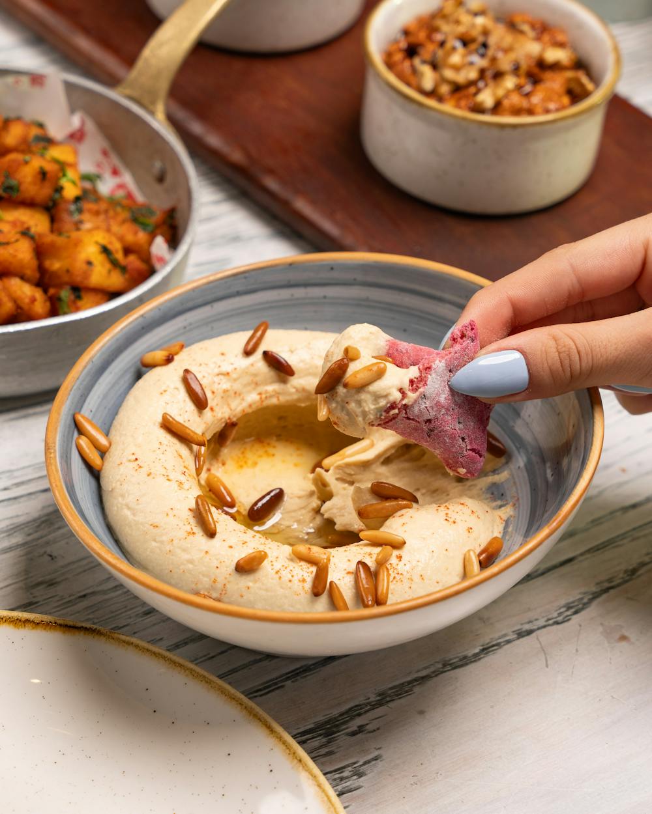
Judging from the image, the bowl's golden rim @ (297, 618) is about 0.151 metres long.
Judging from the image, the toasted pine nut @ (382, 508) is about 0.017 metres long.
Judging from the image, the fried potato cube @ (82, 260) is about 0.032 metres long.
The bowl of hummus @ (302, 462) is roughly 0.168 metres across.
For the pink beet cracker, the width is 0.040 metres.
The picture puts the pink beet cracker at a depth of 0.408 metres.
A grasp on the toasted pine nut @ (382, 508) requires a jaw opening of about 0.005 metres.
